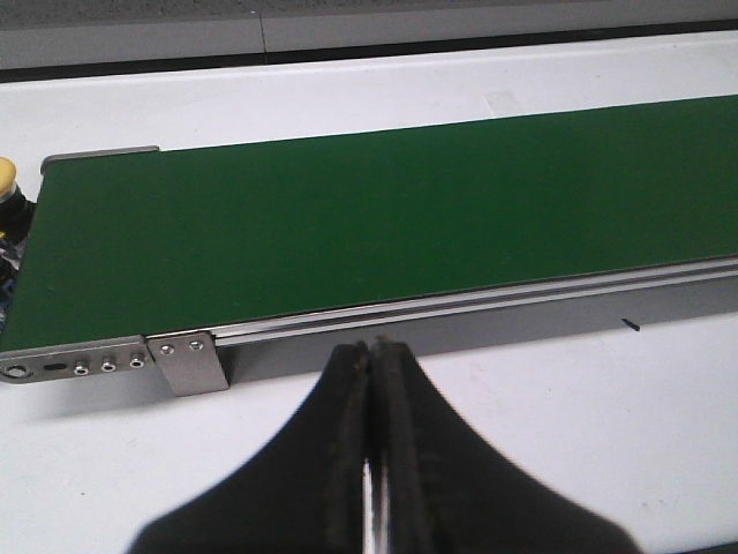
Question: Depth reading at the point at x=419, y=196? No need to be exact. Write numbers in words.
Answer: Thirty-eight centimetres

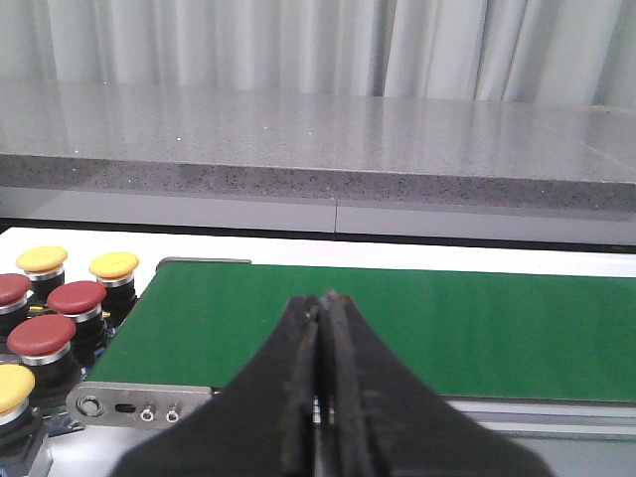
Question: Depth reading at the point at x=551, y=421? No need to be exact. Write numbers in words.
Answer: Twenty-eight centimetres

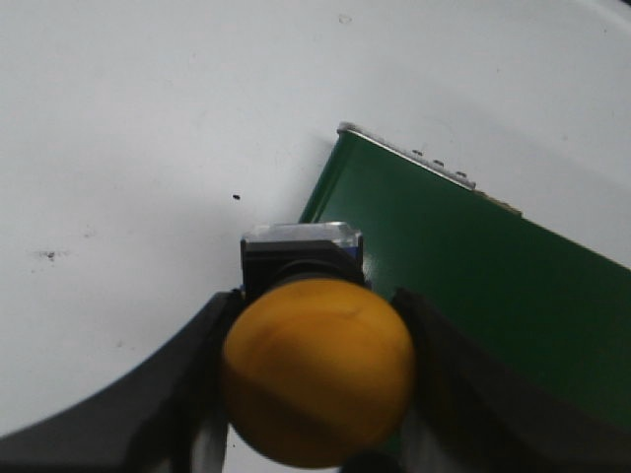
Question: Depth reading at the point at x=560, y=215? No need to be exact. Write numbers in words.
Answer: Thirty-five centimetres

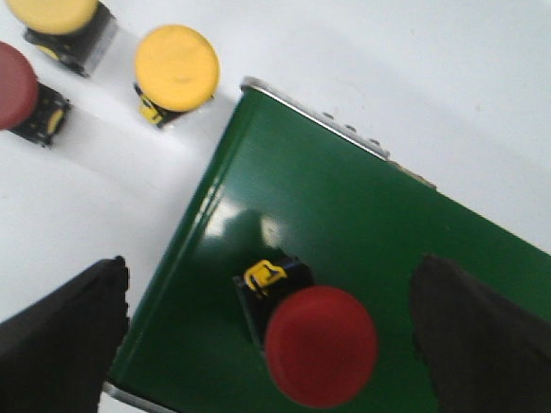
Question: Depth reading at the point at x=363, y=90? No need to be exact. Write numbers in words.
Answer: Thirty-one centimetres

